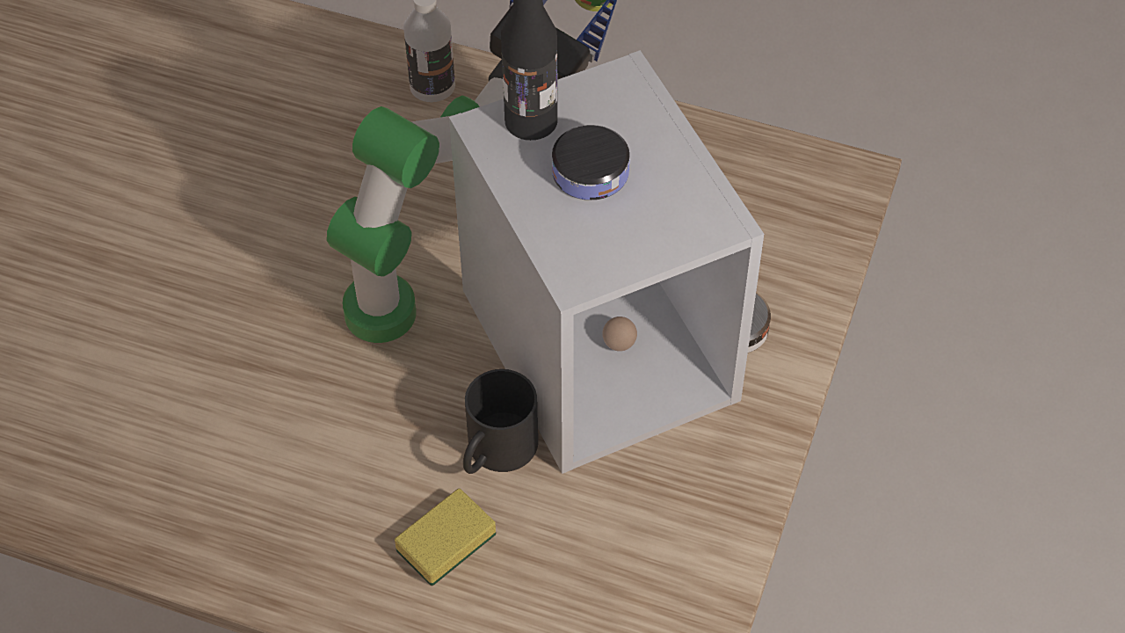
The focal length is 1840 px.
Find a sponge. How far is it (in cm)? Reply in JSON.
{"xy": [445, 536], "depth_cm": 211.3}
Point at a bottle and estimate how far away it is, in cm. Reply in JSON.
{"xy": [429, 52], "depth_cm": 245.7}
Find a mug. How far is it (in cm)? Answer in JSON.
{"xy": [500, 410], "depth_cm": 223.4}
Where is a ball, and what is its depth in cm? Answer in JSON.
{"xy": [620, 333], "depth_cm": 224.6}
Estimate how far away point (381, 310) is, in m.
2.277
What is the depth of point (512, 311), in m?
2.131
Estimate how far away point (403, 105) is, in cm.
253.4
